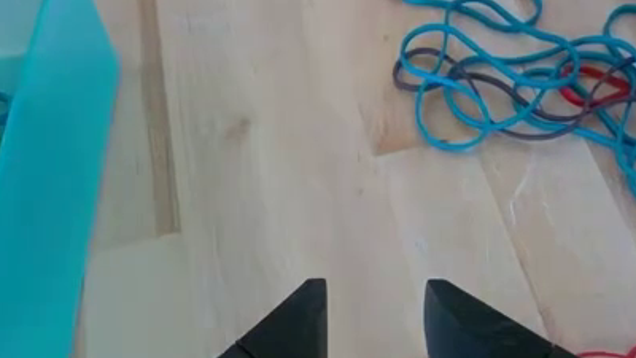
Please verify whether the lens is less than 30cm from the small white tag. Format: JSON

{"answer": null}

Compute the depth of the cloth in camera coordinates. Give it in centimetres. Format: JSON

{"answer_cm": null}

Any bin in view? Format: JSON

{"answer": true}

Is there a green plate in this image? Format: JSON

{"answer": false}

